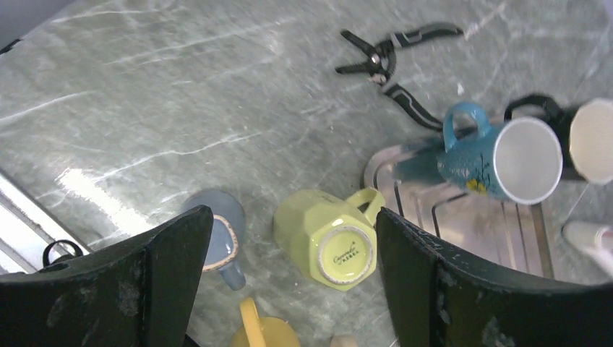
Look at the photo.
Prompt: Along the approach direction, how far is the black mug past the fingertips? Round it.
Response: 15 cm

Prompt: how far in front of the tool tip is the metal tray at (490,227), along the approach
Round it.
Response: 13 cm

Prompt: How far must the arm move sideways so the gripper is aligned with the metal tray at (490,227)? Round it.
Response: Right by 25 cm

